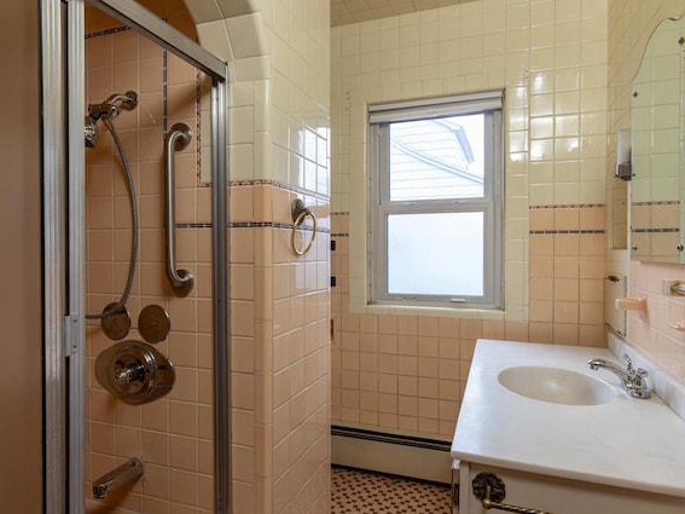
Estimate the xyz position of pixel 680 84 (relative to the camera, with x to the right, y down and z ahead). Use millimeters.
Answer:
(981, -502, 1225)

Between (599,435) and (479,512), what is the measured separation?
1.23 feet

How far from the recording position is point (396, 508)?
6.97 ft

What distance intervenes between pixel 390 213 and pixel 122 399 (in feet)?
5.62

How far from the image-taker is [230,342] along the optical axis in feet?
4.28

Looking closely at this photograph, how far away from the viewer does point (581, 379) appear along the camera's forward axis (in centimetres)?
164

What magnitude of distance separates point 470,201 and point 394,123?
0.66m

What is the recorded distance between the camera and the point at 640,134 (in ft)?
5.05

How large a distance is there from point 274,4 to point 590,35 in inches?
65.4

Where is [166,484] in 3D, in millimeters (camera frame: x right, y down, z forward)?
(-594, 764, 1386)

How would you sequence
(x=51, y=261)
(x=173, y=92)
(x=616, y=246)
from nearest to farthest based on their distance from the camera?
1. (x=51, y=261)
2. (x=173, y=92)
3. (x=616, y=246)

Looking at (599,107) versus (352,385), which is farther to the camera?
(352,385)

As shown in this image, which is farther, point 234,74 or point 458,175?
point 458,175

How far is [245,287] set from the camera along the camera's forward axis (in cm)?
129

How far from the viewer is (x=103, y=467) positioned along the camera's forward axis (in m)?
1.49

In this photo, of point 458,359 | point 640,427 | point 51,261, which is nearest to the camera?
point 51,261

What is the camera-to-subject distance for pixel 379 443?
2.43 m

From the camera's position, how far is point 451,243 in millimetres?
2452

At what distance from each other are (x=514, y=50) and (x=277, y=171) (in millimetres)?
1640

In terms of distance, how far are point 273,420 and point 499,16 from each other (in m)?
2.26

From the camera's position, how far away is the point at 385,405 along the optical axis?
2441 mm

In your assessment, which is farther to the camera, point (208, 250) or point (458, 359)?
point (458, 359)

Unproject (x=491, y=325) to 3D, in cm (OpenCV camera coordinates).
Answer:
(80, 37, 227)
